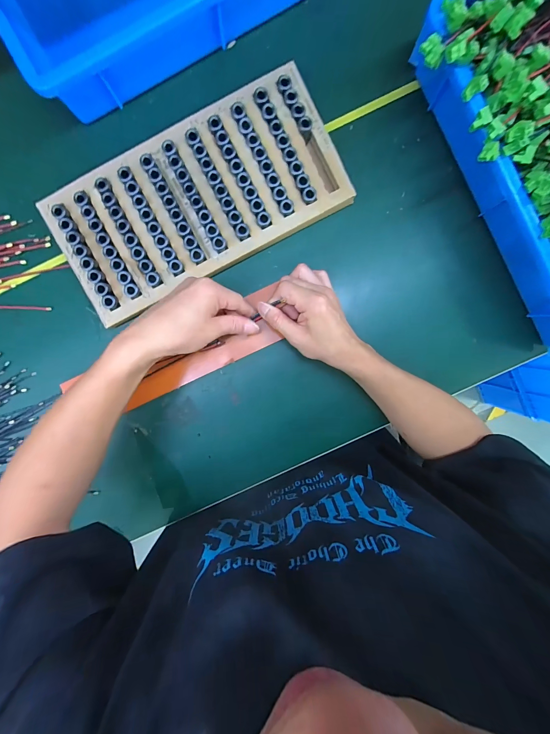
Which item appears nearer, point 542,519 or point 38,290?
point 542,519

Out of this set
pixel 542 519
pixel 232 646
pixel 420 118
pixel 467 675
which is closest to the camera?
pixel 467 675

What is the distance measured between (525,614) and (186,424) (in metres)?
0.369

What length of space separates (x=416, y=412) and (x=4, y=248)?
1.833ft

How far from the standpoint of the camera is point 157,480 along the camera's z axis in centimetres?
41.6

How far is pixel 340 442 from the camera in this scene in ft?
1.371

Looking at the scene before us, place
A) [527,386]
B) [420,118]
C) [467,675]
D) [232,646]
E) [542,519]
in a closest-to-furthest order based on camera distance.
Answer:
[467,675] < [232,646] < [542,519] < [420,118] < [527,386]

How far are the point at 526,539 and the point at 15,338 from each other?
1.959ft

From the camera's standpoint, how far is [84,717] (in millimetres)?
188

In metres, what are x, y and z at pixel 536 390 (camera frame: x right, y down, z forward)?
(0.713, 0.063, 0.799)

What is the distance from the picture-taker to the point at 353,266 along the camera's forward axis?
41.5cm

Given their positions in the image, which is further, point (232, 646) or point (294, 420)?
point (294, 420)

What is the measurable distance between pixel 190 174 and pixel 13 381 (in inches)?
14.18

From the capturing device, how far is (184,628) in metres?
0.218

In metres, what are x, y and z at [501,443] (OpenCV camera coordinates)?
(0.246, 0.083, 0.318)

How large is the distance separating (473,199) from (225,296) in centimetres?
34.1

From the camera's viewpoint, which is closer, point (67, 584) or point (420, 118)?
point (67, 584)

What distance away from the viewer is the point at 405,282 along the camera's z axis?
414 mm

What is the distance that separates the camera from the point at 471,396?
107.2cm

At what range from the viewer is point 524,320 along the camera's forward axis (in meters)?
0.386

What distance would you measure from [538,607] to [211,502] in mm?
349

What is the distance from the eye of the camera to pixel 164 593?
0.854 ft

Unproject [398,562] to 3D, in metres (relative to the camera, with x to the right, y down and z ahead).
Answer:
(0.095, 0.151, 0.227)
